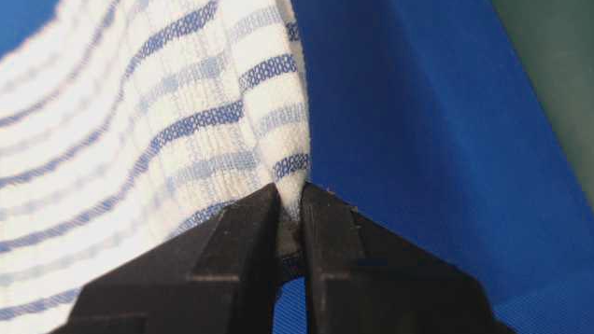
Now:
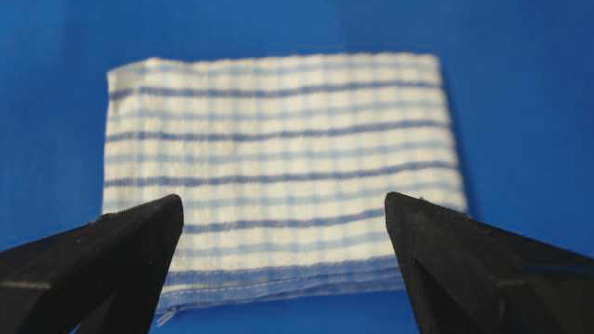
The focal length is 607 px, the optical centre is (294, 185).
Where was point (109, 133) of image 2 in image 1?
out of view
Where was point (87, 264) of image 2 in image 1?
on the gripper
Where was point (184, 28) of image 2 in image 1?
out of view
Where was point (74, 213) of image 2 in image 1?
out of view
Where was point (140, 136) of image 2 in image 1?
out of view
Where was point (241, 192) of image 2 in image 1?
out of view
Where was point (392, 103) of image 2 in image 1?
out of view
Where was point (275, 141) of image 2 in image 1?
out of view
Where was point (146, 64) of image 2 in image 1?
out of view
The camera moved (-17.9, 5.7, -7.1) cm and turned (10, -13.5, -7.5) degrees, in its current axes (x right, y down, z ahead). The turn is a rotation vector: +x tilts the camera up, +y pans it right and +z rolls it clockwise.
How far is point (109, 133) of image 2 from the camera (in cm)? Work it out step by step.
Same point in image 1: out of view, so can't triangulate
Estimated depth: about 32.5 cm
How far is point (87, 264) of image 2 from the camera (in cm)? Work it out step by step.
Same point in image 1: it moves with the camera, so can't triangulate
Estimated depth: about 9.6 cm
